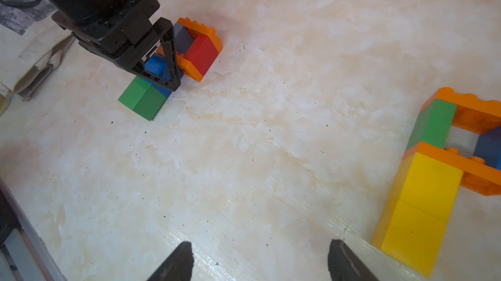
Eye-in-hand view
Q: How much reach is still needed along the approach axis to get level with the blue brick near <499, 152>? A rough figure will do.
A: About 0.07 m.
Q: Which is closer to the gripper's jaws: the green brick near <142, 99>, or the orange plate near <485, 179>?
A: The orange plate.
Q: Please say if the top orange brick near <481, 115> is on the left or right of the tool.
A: Right.
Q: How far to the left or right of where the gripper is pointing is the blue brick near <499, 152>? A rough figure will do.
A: 0.18 m right.
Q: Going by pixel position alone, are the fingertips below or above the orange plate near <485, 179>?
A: Below.
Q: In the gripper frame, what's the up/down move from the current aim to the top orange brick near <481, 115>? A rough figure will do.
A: 0.03 m up.
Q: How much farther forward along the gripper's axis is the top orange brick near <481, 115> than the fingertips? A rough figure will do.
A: About 0.10 m.
